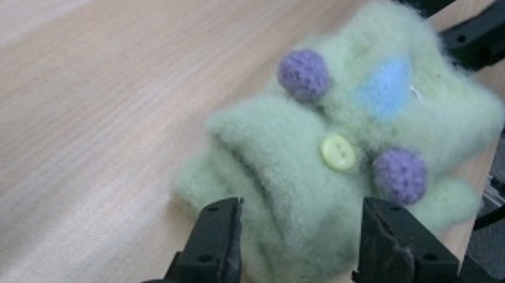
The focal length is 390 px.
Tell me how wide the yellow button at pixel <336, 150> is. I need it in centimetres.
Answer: Close to 1.2 cm.
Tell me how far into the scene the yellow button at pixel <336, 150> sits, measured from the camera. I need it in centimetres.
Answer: Approximately 11.9 cm.
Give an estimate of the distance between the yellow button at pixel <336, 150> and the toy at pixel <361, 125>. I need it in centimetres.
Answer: Just about 1.1 cm.
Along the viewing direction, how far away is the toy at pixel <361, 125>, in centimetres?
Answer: I'd say 12.0 cm.
